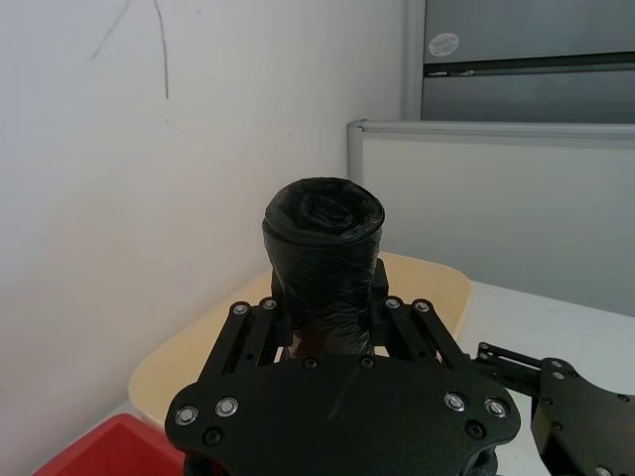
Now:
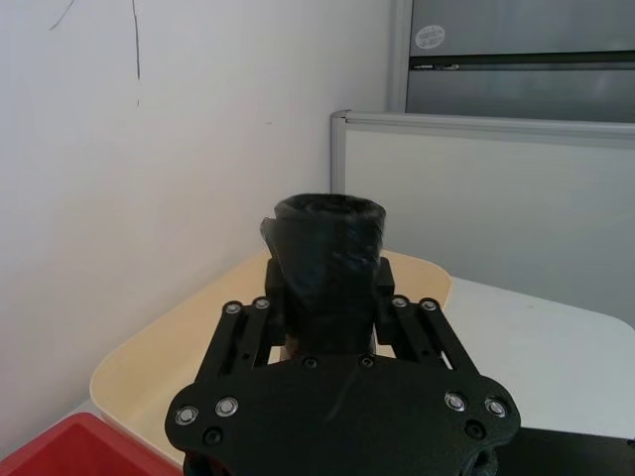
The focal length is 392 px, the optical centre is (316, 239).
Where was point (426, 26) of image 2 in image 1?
[439, 34]
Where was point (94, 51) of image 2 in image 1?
[129, 77]
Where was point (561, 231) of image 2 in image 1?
[581, 233]
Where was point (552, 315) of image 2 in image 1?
[574, 318]
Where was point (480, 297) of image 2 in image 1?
[501, 301]
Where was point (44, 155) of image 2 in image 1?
[85, 174]
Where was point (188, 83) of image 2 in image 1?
[213, 102]
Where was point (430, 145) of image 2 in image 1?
[446, 151]
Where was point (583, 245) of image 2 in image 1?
[605, 247]
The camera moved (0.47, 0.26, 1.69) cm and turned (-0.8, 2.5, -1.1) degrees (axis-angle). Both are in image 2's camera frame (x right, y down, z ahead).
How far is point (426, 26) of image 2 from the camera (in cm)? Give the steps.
Match in image 1: (439, 34)
Lens distortion: small
With the camera's turn undone = (439, 34) rotated by (0.8, -2.5, 1.1) degrees = (425, 32)
Parallax in y = 32 − 26 = 6 px, too small to triangulate
Depth ≈ 85.3 cm
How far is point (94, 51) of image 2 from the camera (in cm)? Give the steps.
Match in image 1: (129, 77)
Lens distortion: small
With the camera's turn undone = (129, 77) rotated by (0.8, -2.5, 1.1) degrees = (110, 63)
Parallax in x = 110 − 94 = 16 px
Pixels from centre = 110 − 316 = -206 px
Depth = (focal length × move right − pixels from centre × move ahead) ÷ parallax = (392 × 0.47 − (-206) × 1.69) ÷ 16 = (184.24 − (-348.14)) ÷ 16 = 532.38 ÷ 16 = 33.3 cm
